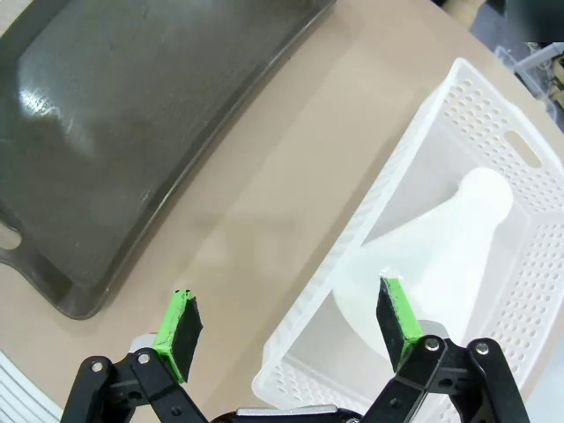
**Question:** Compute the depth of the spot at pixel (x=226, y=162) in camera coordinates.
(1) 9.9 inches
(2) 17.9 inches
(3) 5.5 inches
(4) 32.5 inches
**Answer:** (1)

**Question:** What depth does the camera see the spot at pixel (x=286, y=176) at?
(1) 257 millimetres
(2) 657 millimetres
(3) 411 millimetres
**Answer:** (1)

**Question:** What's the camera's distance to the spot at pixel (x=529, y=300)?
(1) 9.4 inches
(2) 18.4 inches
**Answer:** (1)

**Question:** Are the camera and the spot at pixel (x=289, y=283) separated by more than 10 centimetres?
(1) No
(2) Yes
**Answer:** (2)

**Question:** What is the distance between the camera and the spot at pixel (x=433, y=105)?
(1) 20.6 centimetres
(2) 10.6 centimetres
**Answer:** (1)

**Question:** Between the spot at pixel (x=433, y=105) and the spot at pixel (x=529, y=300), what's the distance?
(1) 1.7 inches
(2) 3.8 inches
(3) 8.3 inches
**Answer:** (3)

